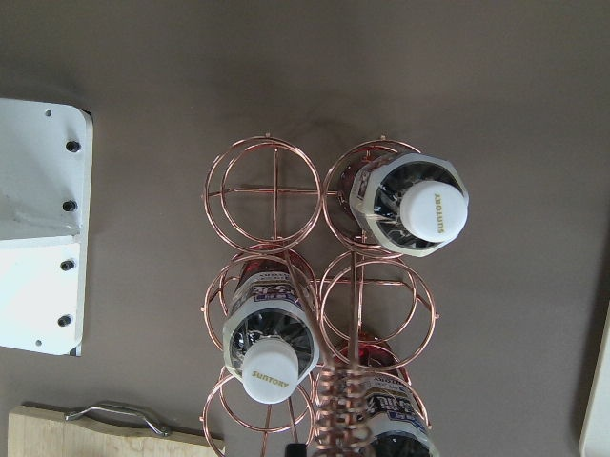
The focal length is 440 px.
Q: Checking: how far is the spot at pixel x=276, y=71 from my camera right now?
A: 16.7 in
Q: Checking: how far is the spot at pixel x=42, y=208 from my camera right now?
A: 17.2 in
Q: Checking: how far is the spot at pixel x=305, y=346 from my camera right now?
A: 10.5 in
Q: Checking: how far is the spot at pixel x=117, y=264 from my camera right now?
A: 18.1 in
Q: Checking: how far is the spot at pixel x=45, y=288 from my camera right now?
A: 17.7 in
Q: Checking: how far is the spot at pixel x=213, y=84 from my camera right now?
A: 16.9 in
